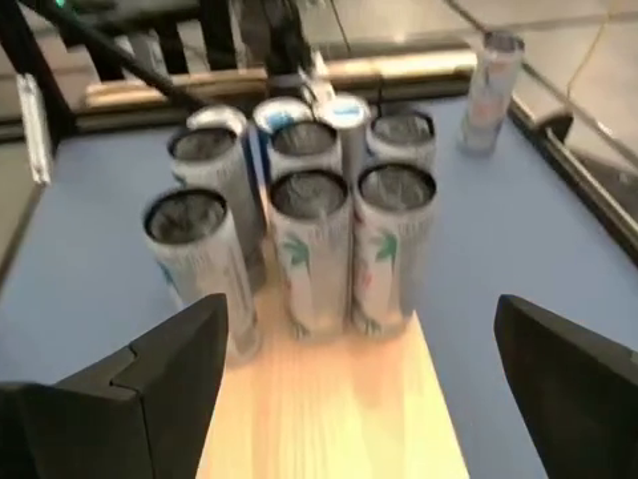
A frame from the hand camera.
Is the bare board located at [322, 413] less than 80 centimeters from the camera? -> Yep
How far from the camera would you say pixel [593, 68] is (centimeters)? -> 277.2 centimeters
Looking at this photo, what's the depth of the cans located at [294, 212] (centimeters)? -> 28.2 centimeters
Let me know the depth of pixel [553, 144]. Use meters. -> 0.644 meters
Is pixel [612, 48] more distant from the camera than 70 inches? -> Yep
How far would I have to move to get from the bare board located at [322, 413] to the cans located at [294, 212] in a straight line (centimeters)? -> 17.2 centimeters
